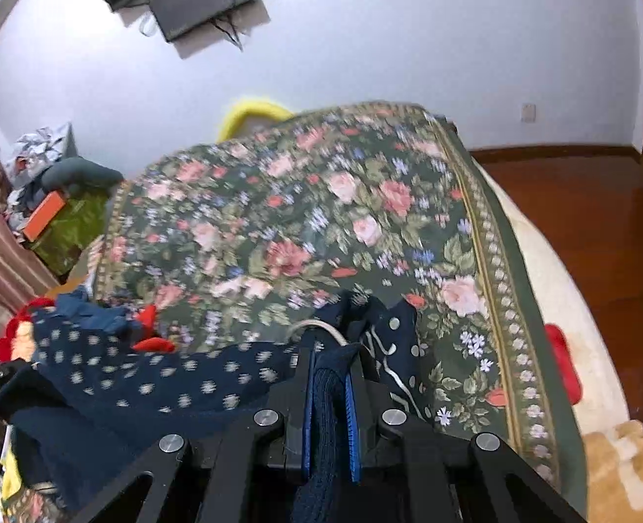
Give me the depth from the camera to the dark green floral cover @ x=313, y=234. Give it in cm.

Estimated at 37.0cm.

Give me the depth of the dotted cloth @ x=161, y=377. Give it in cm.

Estimated at 21.6cm.

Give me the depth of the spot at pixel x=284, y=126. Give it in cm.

Estimated at 59.8cm.

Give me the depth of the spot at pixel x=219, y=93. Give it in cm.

Estimated at 111.2cm.

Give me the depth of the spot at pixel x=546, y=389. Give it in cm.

Estimated at 18.1cm.

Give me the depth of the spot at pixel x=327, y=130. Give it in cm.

Estimated at 49.3cm.

